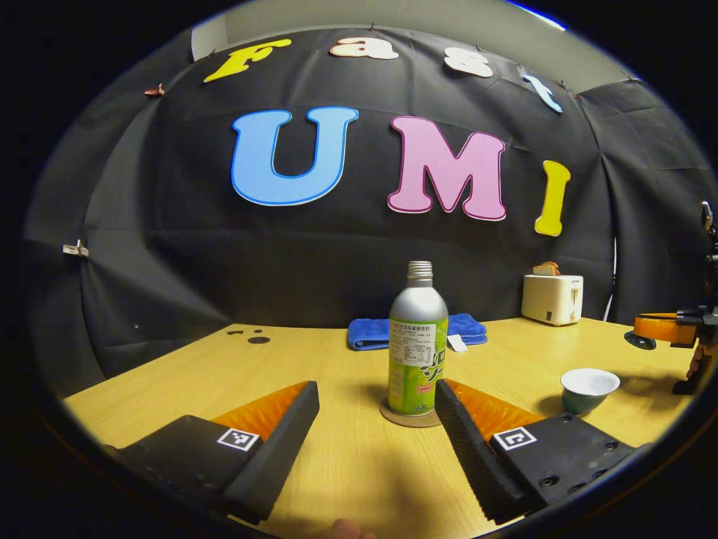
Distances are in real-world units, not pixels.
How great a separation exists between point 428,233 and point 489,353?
364mm

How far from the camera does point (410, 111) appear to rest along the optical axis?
1.676 feet

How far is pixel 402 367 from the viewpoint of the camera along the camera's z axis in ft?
0.77

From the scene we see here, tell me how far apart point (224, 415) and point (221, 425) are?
1.6 cm

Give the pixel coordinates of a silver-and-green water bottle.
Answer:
(416, 344)

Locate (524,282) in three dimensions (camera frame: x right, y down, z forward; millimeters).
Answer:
(571, 49, 682)

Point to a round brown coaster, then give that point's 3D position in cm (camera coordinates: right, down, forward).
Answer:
(411, 421), at (5.8, 20.0, 22.1)

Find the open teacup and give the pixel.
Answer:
[588, 388]

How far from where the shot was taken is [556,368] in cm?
28.6

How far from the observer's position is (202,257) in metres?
0.54

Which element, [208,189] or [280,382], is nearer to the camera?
[280,382]

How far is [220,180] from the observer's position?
50.7 cm

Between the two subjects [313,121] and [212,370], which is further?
[313,121]

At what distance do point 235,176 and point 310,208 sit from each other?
226mm

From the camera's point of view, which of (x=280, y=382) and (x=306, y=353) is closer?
(x=280, y=382)

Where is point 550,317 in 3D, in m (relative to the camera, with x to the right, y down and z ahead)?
(0.603, 0.169, 0.562)

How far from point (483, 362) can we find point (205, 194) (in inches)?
30.92

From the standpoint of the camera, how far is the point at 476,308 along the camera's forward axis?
0.67 m

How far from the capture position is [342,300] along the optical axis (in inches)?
24.22

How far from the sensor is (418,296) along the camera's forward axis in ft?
0.78
